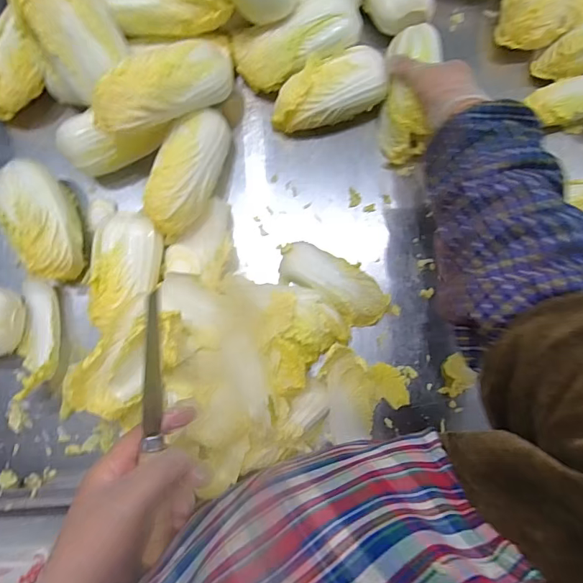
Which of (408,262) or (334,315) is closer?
(334,315)

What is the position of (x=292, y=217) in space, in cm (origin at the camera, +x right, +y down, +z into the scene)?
(0.3, -9.1, 53.2)

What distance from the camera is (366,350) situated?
1.665 feet

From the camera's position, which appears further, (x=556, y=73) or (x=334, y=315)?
(x=556, y=73)

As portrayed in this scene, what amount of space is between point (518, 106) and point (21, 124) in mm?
582

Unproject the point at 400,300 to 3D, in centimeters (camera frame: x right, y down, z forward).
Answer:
(13.0, 1.1, 51.4)

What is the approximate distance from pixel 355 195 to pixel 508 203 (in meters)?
0.221

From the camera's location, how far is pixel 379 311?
1.621ft

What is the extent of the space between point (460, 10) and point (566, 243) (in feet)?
1.509

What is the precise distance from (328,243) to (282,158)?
0.125 meters

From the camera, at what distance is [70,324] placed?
0.523 metres

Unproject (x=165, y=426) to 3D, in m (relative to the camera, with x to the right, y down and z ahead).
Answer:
(-0.100, 0.108, 0.350)

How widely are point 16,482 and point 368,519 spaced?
0.456 metres

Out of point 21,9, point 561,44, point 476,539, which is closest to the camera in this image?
point 476,539

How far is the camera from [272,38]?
0.500 meters

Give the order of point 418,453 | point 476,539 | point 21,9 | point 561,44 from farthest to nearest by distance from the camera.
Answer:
point 561,44, point 21,9, point 418,453, point 476,539

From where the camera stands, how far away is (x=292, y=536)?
0.202 m

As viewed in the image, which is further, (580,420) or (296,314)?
(296,314)

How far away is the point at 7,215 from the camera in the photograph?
0.475 m

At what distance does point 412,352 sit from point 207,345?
23.6 cm

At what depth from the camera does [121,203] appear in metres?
0.545

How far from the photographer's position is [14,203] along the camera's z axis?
47.5cm

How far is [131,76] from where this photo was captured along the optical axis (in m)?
0.427
